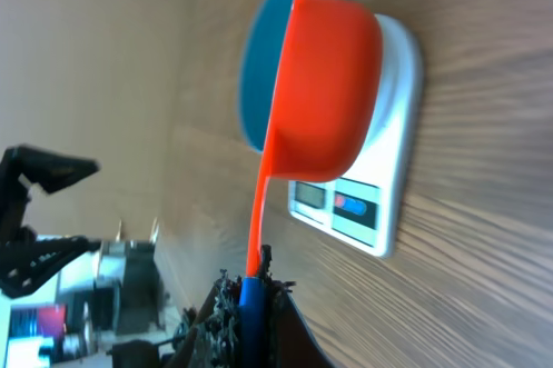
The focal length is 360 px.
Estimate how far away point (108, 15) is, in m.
0.959
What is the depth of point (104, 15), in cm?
95.4
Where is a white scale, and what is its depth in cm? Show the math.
Location: (348, 206)
Endpoints: (331, 235), (420, 57)
Span in the image = √((420 − 331)² + (235 − 57)²) = 199 px
Actual span ≈ 18.6 cm
Depth = focal length × actual span / span in the image = 360 × 18.6 / 199 = 33.6 cm
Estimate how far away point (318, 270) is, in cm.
40.4
